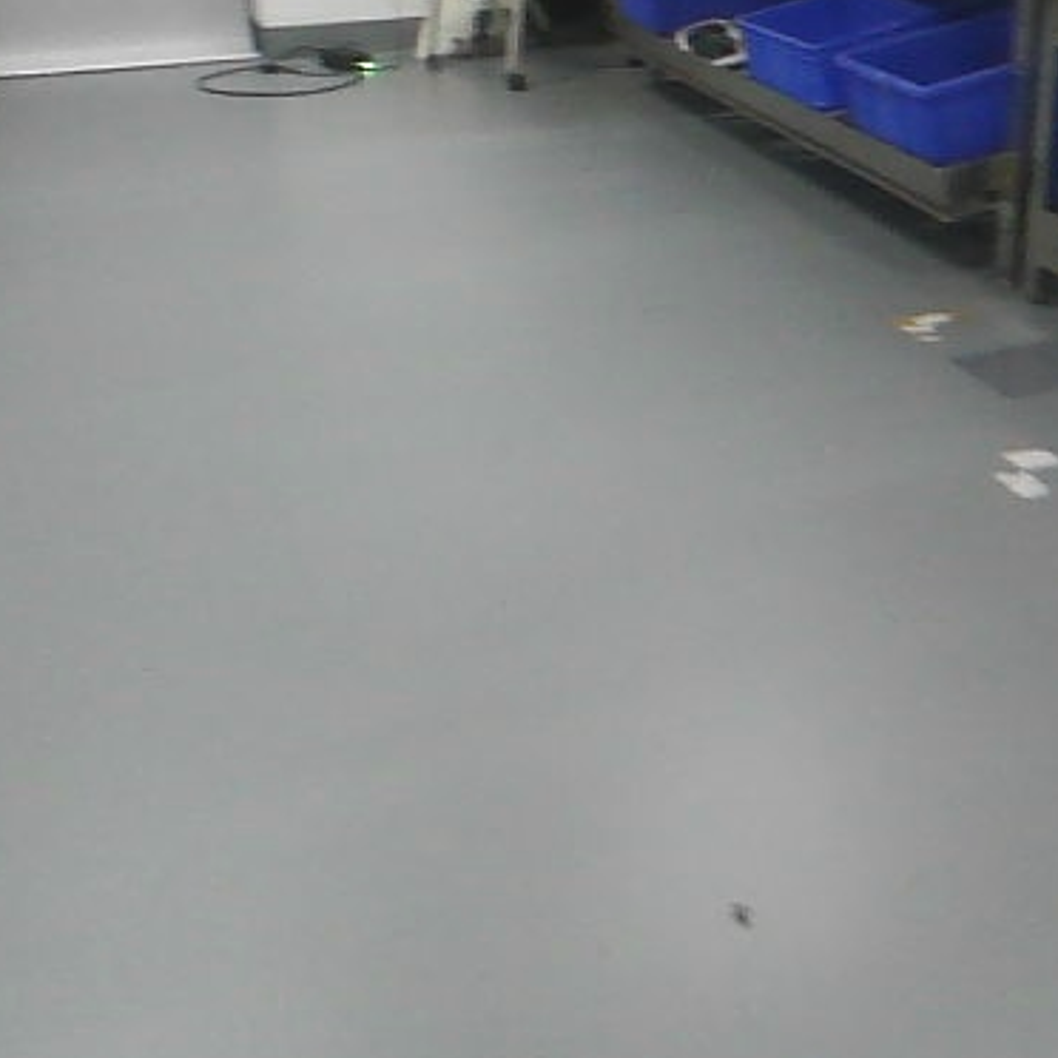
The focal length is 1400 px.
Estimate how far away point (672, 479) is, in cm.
203.2
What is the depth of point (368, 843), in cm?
135.5
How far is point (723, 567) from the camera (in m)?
1.795
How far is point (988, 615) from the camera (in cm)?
167.2
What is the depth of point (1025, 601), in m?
1.737
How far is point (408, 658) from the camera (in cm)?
162.6
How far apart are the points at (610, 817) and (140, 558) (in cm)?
83.1
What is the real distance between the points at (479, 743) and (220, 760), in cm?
27.1
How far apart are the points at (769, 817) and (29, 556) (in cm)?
106.4
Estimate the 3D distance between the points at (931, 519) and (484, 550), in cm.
59.4
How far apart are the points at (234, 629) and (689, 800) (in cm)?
63.1
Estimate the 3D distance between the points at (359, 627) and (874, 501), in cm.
70.7
